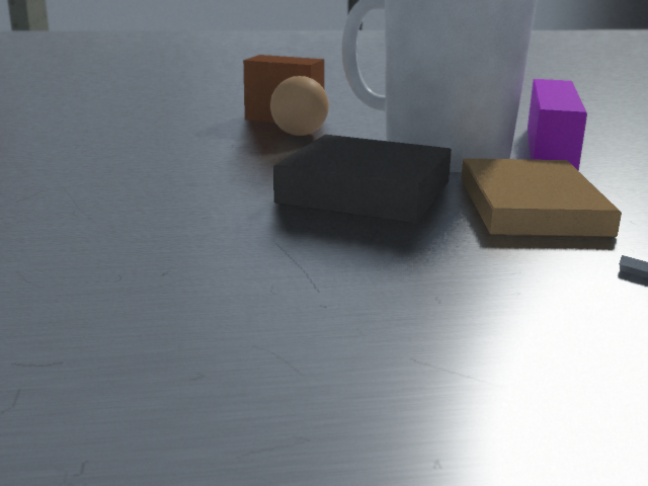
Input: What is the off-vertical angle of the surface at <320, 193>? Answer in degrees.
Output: 0
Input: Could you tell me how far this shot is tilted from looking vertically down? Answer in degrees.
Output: 68
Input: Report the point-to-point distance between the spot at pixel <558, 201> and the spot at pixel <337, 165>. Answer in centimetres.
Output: 10.8
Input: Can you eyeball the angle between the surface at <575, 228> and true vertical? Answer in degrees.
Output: 0
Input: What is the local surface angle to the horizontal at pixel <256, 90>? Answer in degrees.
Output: 90
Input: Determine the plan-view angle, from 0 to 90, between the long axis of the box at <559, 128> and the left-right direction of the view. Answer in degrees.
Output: 77
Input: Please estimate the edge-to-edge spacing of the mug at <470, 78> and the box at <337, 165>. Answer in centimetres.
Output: 2.0
